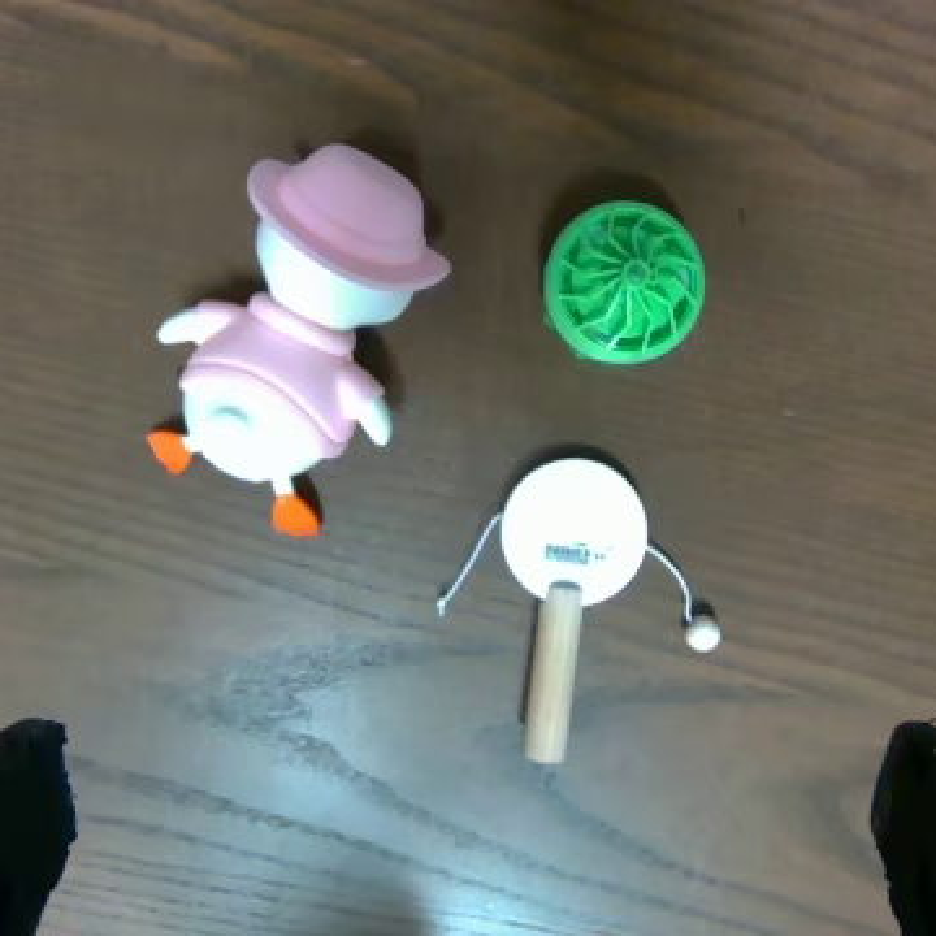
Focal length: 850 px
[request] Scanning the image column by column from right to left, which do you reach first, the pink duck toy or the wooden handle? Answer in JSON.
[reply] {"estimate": "the wooden handle"}
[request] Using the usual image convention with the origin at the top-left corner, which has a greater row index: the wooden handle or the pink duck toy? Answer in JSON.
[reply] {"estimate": "the wooden handle"}
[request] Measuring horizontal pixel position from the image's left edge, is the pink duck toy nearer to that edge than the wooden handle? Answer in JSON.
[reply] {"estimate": "yes"}
